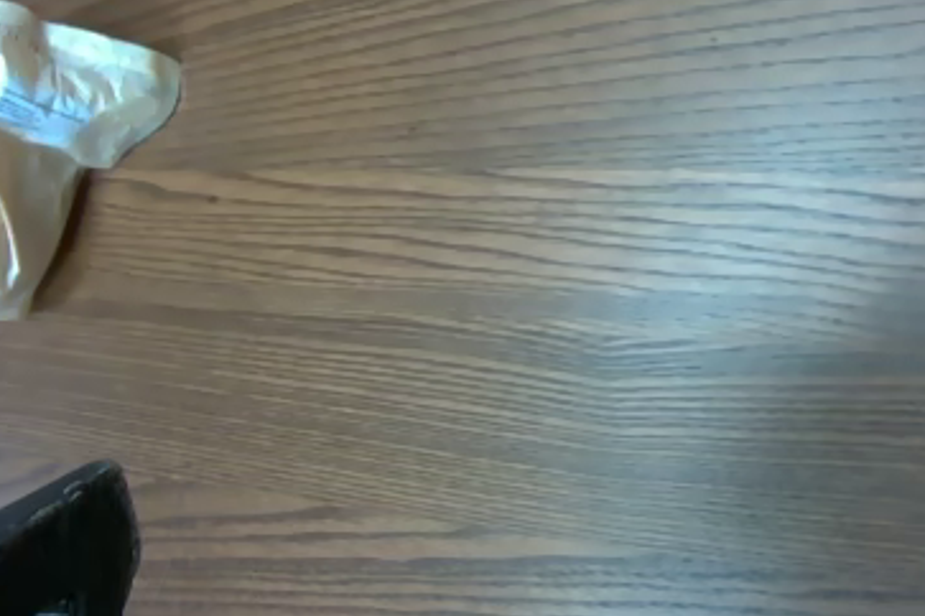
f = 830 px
To be in line with the beige bag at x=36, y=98, the fingertips should slide 0.257 meters left.
Looking down the gripper's axis, the fingertips are behind the beige bag by 0.334 meters.
